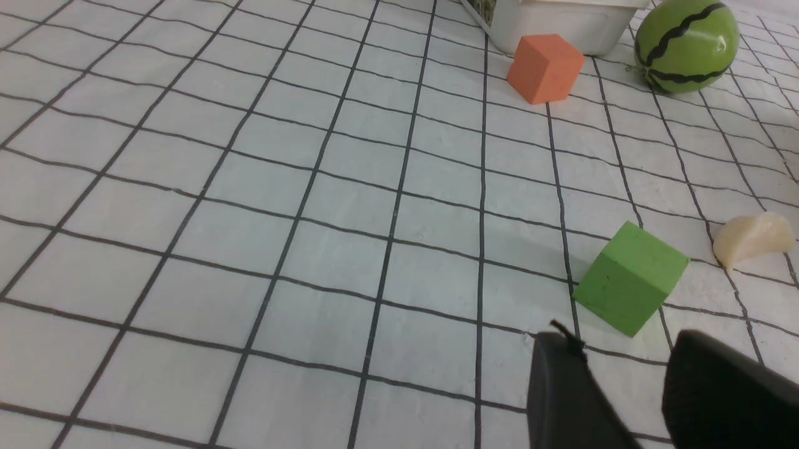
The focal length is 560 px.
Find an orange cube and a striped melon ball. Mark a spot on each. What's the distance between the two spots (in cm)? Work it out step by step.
Orange cube: at (545, 67), depth: about 39.0 cm
Striped melon ball: at (686, 45), depth: about 42.1 cm
Difference across the image: about 11.6 cm
Depth difference = 42.1 - 39.0 = 3.1 cm
Distance = sqrt(difference across the image^2 + depth difference^2) = sqrt(11.6^2 + 3.1^2) = 12.0 cm
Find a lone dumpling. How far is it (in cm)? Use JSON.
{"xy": [751, 236], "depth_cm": 33.0}
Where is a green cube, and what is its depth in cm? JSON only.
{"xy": [630, 277], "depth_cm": 25.3}
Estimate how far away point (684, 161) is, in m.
0.406
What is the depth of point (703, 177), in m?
0.395
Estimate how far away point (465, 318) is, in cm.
26.1
